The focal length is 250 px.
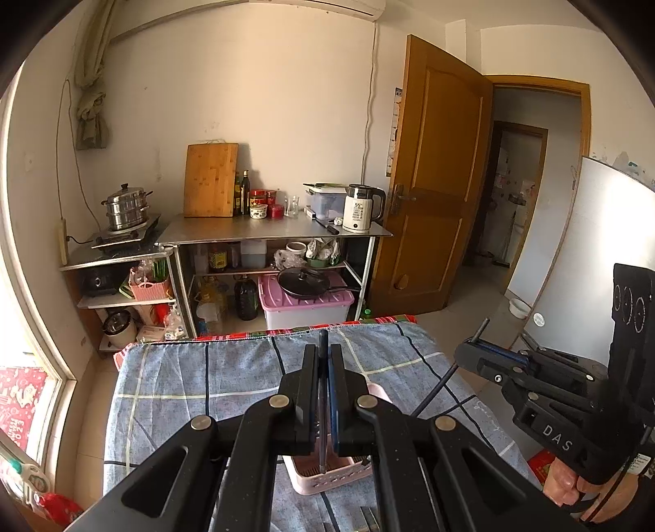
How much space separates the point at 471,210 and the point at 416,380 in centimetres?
155.9

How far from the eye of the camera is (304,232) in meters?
1.221

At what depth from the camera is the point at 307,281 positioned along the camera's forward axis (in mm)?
1408

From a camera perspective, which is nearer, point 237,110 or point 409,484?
point 409,484

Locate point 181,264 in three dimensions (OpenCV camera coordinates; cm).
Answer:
(-70.0, -10.8, 108.4)

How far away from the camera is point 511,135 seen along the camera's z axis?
207.7 centimetres

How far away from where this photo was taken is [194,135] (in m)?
1.115

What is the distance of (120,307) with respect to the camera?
1.163 meters

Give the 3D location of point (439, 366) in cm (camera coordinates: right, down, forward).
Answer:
(27.5, 19.3, 54.2)

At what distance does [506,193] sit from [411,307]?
8.505ft

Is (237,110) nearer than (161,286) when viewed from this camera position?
No

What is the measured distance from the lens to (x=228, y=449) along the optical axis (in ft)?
0.205

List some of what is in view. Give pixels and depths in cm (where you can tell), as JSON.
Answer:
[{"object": "caddy", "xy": [327, 480], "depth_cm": 27.5}, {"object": "thin black chopstick", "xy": [323, 368]}]

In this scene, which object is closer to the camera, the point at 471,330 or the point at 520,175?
the point at 471,330

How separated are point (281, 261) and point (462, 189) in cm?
130.5

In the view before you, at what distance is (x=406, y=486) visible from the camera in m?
0.043

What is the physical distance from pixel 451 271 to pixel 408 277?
1.423 ft

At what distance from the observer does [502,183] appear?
8.619 feet
